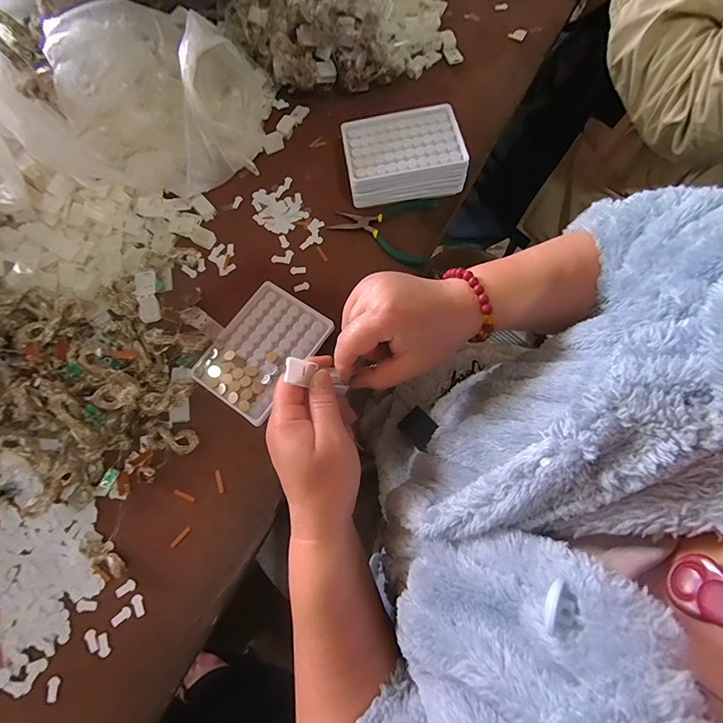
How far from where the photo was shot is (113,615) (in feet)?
1.13

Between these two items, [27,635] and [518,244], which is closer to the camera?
[27,635]

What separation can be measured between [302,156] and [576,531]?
19.65 inches

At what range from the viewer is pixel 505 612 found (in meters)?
0.20

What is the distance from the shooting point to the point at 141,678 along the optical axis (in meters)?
0.33

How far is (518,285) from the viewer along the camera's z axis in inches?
11.93

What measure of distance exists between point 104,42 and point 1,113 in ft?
0.42

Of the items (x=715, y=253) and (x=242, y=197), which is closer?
(x=715, y=253)

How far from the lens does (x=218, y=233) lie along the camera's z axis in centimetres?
46.5

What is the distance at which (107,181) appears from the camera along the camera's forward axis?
0.42m

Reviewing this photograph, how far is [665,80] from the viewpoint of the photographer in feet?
1.53

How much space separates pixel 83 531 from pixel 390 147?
0.51 metres

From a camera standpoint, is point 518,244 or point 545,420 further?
point 518,244

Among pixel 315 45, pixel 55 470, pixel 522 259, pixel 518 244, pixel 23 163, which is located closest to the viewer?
pixel 522 259

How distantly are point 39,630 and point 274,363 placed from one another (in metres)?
0.31

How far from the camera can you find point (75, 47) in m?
0.38

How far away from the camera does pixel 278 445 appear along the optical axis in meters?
0.27

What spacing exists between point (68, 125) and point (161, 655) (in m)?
0.52

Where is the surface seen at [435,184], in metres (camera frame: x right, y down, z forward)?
(0.085, -0.203, 0.446)

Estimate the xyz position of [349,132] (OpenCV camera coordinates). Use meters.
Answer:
(-0.014, -0.271, 0.460)

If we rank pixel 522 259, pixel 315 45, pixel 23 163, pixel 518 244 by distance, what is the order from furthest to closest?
pixel 518 244, pixel 315 45, pixel 23 163, pixel 522 259

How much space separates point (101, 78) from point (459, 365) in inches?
19.39

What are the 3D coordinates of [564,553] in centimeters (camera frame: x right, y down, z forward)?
(9.2, 8.7, 17.6)
